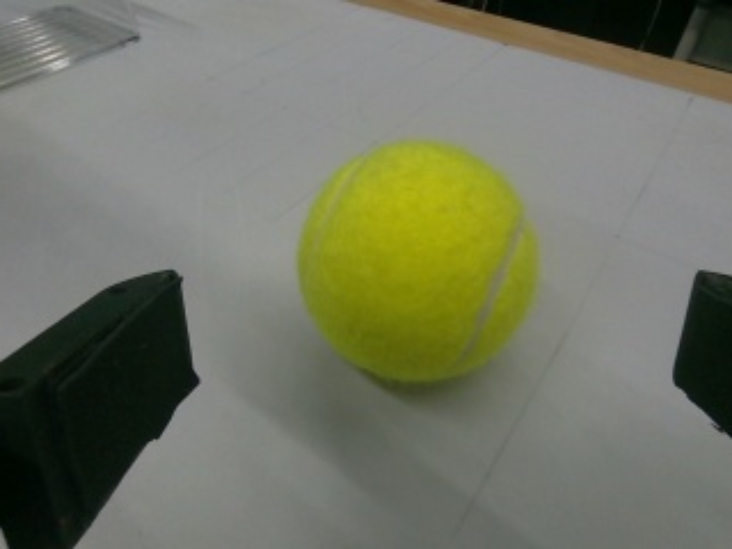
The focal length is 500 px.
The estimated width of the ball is 5.9cm.
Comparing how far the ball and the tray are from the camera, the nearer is the ball.
